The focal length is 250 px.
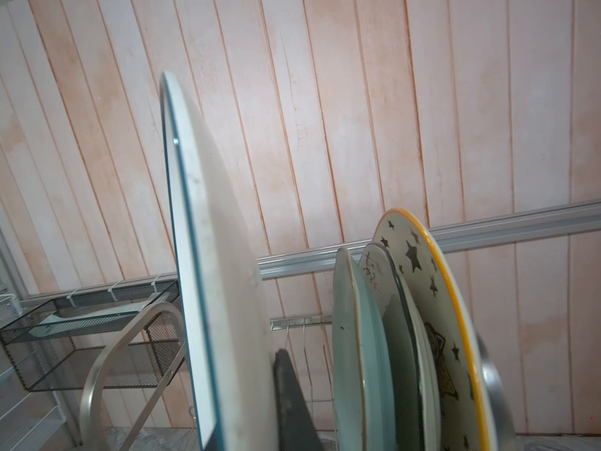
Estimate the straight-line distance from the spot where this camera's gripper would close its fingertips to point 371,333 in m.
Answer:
0.09

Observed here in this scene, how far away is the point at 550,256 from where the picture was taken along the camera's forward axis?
0.47 meters

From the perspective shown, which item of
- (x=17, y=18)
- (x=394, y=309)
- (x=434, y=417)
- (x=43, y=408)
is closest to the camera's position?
(x=434, y=417)

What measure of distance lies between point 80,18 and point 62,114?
0.17 m

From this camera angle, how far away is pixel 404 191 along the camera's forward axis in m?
0.46

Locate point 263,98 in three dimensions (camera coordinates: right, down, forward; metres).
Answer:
(-0.067, -0.206, 0.430)

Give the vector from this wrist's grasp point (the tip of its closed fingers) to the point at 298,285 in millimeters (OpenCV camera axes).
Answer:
(5, 61, 415)

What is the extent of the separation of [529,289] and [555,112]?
10.09 inches

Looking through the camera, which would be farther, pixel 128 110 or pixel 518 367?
pixel 518 367

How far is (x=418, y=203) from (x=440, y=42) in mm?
224

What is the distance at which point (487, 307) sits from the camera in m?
0.49

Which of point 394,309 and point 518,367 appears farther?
point 518,367

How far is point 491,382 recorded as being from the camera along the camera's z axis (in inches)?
5.48

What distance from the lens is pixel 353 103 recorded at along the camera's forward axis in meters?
0.43

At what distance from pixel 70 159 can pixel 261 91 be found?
42.2cm

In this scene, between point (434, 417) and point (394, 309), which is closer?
point (434, 417)

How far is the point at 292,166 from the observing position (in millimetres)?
459

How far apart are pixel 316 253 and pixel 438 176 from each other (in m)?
0.23

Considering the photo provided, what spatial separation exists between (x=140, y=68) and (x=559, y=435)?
3.187 feet

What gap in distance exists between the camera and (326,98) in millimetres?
427

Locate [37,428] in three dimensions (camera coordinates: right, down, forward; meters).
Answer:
(-0.577, 0.419, 0.476)

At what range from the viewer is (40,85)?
1.392 ft

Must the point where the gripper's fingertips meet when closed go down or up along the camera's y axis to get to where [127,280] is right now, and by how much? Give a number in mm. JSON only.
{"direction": "down", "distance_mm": 66}

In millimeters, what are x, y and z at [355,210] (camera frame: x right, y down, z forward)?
(93, -26, 473)

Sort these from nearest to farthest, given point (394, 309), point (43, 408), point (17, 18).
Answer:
point (394, 309) → point (17, 18) → point (43, 408)

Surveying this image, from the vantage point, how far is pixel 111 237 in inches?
19.85

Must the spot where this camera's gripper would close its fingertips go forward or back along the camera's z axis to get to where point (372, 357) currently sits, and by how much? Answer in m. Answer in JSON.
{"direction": "forward", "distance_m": 0.064}
